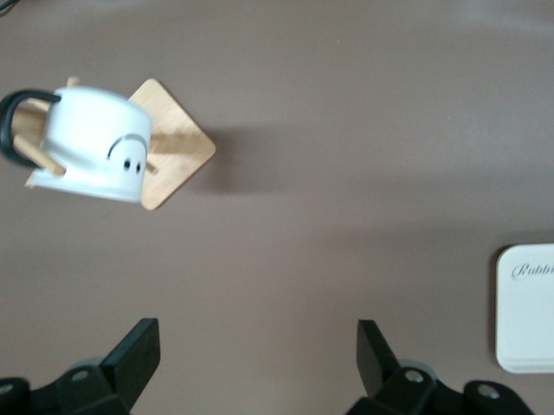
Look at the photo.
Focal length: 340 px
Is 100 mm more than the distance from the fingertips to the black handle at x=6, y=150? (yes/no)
no
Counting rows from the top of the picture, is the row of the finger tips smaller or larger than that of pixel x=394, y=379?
smaller
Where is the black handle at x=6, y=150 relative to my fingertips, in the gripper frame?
202 mm to the left, 100 mm up, 103 mm forward
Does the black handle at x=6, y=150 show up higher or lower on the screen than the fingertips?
higher
